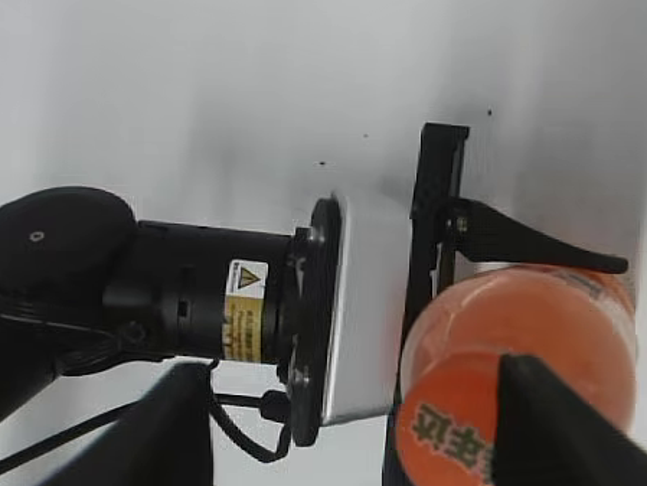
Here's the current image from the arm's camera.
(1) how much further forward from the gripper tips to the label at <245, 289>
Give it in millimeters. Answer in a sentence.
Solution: Looking down the gripper's axis, the fingertips are behind the label at <245, 289> by 141 millimeters.
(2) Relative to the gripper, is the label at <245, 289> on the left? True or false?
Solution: true
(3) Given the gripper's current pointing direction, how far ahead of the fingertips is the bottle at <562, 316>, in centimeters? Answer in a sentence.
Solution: Counting only the direction the gripper points, the bottle at <562, 316> is ahead of the jaw tips by 5 centimeters.
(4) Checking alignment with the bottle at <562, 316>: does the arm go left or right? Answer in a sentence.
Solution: To reach the bottle at <562, 316>, the hand has to go right.
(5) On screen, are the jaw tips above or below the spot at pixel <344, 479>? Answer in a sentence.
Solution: The jaw tips appear above the spot at pixel <344, 479> in the image.
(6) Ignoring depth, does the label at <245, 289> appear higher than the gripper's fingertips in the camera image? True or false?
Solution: True.
